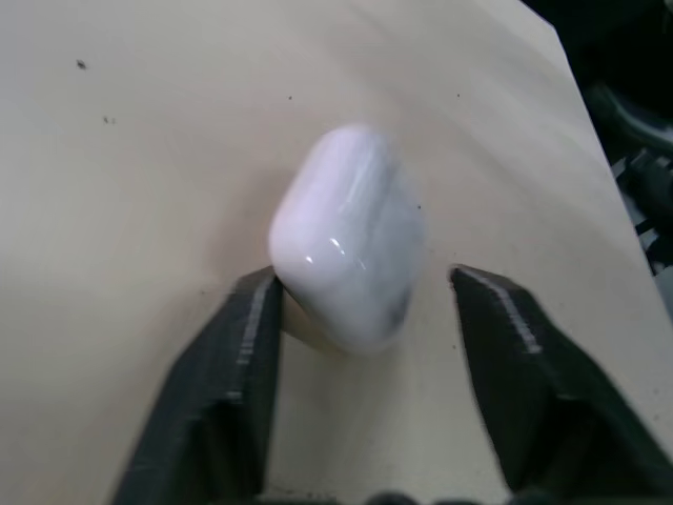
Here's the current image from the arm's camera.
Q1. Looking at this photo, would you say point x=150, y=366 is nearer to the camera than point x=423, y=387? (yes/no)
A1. Yes

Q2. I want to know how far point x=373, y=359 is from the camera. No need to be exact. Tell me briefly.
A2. Seen from the camera, point x=373, y=359 lies at a depth of 10cm.

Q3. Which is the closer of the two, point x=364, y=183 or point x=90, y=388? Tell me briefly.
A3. For point x=364, y=183 versus point x=90, y=388, closer to the camera is point x=90, y=388.

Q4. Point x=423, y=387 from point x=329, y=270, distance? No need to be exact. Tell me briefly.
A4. Straight-line distance, point x=423, y=387 to point x=329, y=270: 4cm.

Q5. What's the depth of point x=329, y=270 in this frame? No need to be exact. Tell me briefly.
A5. The distance from the camera to point x=329, y=270 is 9cm.

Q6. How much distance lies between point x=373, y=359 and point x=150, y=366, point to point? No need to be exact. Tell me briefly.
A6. Point x=373, y=359 and point x=150, y=366 sit about 5cm from each other.

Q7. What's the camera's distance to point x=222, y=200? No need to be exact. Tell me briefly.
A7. Relative to the camera, point x=222, y=200 sits at a depth of 11cm.

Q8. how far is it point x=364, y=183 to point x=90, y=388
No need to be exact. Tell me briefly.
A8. Going straight from point x=364, y=183 to point x=90, y=388 covers 7cm.

